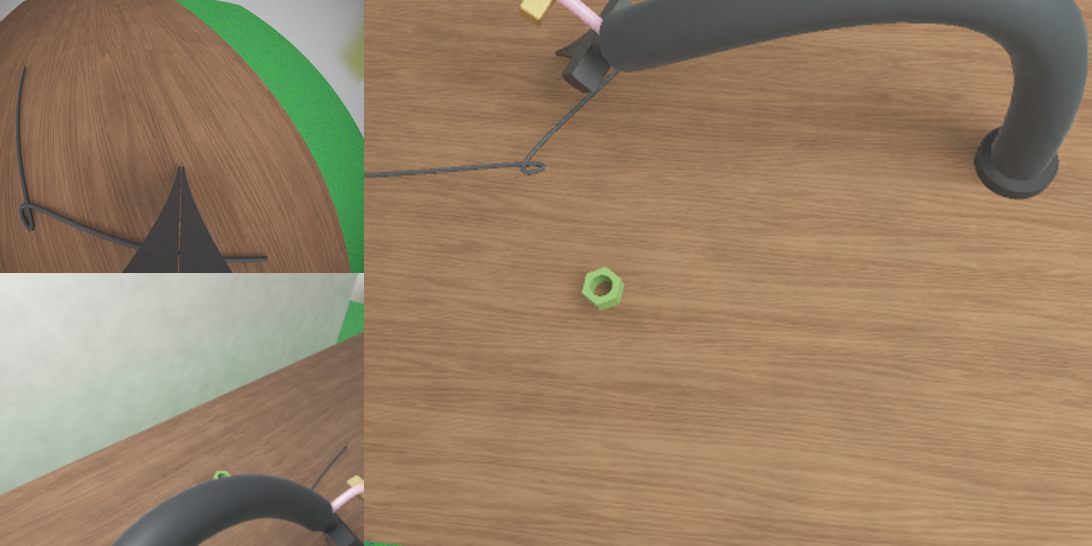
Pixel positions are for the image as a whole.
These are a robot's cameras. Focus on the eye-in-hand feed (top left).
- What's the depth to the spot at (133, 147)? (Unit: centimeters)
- Around 16.0 centimeters
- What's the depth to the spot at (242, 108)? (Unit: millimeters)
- Around 214 millimeters
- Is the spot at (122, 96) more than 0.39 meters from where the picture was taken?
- No
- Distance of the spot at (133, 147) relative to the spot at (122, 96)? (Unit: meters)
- Around 0.070 meters
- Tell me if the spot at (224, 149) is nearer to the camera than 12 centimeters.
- No
